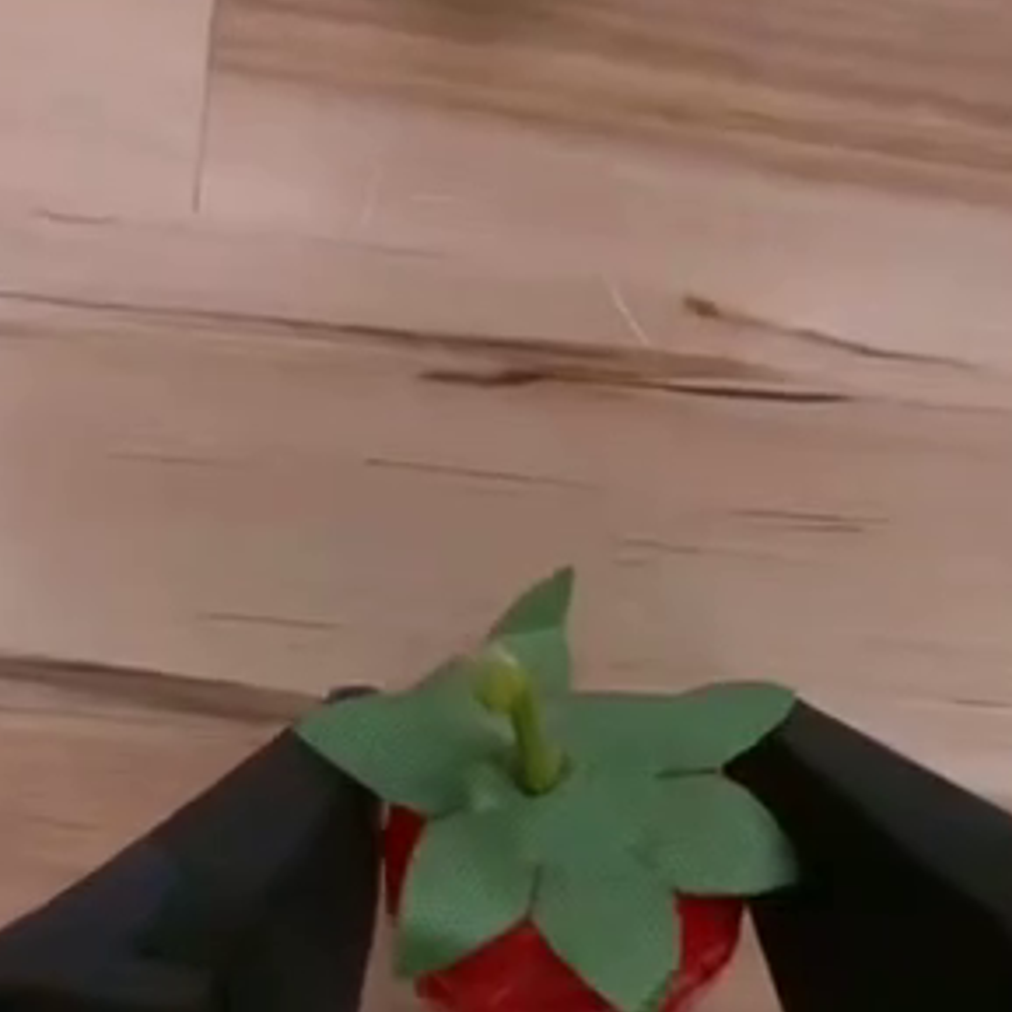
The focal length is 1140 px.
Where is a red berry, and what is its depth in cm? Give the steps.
Position in the image: (544, 870)
Opposite edges: (487, 638), (689, 1003)
Size in the image = √((689 − 487)² + (1003 − 638)²) = 417 px
Actual size ≈ 3.2 cm
Depth = focal length × actual size ÷ size in the image = 1140 × 3.2 ÷ 417 = 8.7 cm
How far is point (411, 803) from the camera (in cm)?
8.7
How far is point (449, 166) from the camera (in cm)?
10.5
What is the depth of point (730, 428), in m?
0.11
